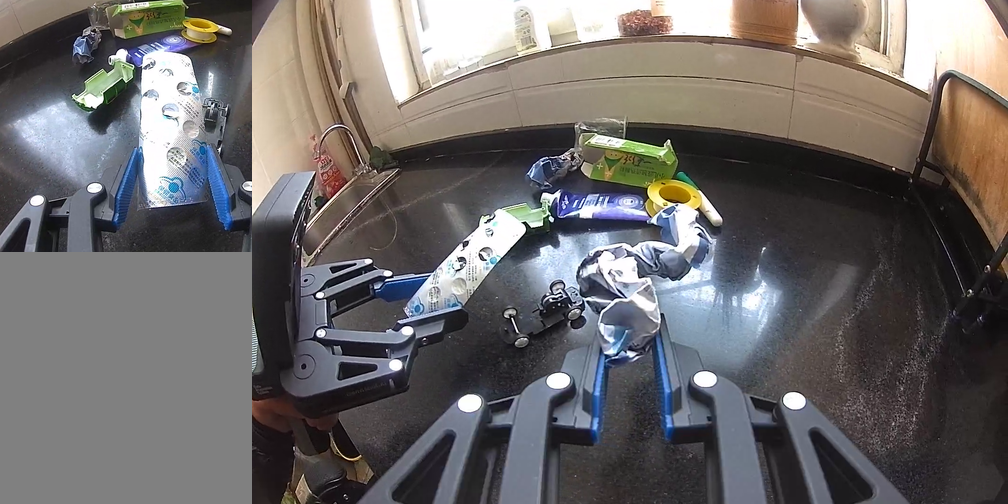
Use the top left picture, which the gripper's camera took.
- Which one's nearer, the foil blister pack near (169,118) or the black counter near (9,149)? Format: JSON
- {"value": "foil blister pack"}
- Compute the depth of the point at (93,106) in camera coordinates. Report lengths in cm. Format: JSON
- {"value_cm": 20.9}
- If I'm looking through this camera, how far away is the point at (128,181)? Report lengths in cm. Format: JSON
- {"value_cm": 9.6}
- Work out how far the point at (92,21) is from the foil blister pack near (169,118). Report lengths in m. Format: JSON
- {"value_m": 0.274}
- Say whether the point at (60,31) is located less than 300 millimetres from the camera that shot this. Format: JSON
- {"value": false}
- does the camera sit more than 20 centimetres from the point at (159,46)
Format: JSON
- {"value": true}
